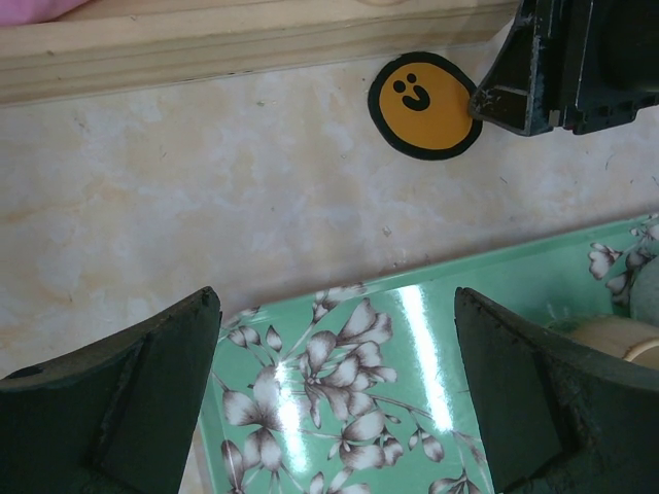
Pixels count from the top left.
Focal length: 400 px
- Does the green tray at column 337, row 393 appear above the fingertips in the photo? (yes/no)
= no
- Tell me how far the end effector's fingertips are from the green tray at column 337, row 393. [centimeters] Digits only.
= 14.8
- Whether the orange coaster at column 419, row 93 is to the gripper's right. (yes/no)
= yes
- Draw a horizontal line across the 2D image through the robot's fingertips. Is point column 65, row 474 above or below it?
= below
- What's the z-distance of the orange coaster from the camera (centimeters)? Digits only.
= 30.1
